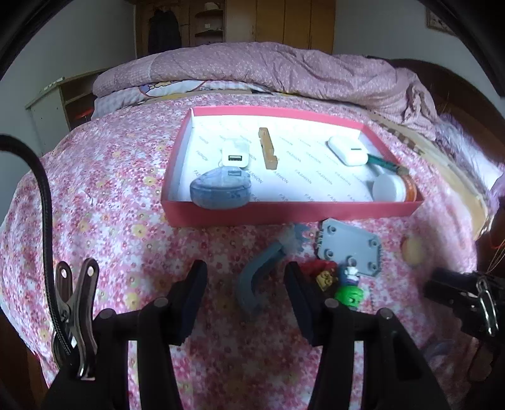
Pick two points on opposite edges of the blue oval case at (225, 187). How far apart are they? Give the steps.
Real size ≈ 3.8 cm
Edges: (189, 187), (250, 187)
Size in pixels = 250 − 189 = 61 px
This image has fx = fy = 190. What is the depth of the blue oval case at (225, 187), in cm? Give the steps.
Distance = focal length × real size / size in pixels = 190 × 3.8 / 61 = 11.8 cm
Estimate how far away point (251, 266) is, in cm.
12.4
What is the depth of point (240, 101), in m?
0.412
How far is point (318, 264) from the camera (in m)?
0.129
